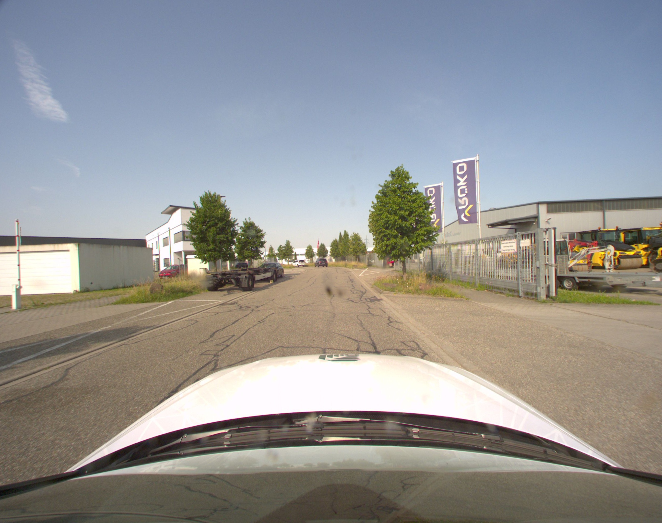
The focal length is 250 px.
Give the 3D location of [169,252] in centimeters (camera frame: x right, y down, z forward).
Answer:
(-2920, -136, 4354)

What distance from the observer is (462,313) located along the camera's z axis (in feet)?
21.1

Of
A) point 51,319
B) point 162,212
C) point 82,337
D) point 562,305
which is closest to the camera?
point 82,337

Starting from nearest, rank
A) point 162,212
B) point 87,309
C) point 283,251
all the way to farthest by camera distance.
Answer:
1. point 87,309
2. point 162,212
3. point 283,251

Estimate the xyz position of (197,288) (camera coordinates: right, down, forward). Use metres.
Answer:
(-7.77, 1.61, 13.95)

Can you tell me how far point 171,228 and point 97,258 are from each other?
29022 millimetres

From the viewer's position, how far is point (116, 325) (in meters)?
6.82

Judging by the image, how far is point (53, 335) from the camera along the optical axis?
5.90 metres

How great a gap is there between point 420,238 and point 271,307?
7046mm

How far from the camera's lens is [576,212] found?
32.7m

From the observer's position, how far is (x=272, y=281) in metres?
18.8

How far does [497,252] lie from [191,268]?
25.9 m

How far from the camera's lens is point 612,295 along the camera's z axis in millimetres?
7324

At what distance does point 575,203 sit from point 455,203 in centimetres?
3385

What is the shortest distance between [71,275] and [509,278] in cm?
2326

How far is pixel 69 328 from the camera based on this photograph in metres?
6.53

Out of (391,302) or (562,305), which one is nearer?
(562,305)

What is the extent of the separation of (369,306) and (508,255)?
215 inches

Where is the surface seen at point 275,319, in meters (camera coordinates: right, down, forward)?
(-1.67, 1.63, 6.96)

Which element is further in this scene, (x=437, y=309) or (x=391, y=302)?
(x=391, y=302)

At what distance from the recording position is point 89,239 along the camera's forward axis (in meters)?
57.7

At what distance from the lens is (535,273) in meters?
7.76

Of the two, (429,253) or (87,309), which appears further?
(429,253)
